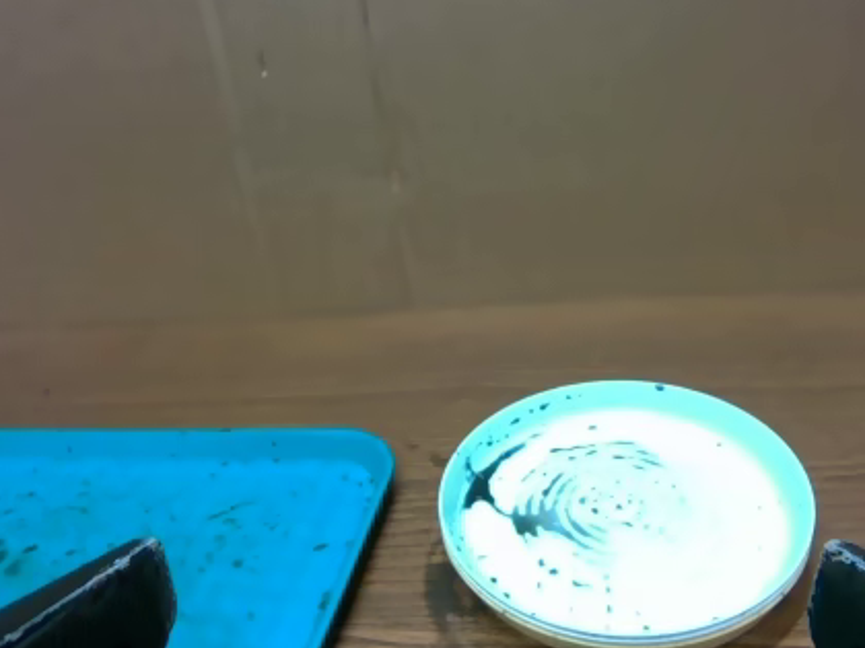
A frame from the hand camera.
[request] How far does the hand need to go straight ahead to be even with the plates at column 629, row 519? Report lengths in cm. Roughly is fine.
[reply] Roughly 20 cm ahead of the tips.
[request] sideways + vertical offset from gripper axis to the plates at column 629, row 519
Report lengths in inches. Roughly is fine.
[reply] The gripper should go 3 in right and 6 in down.
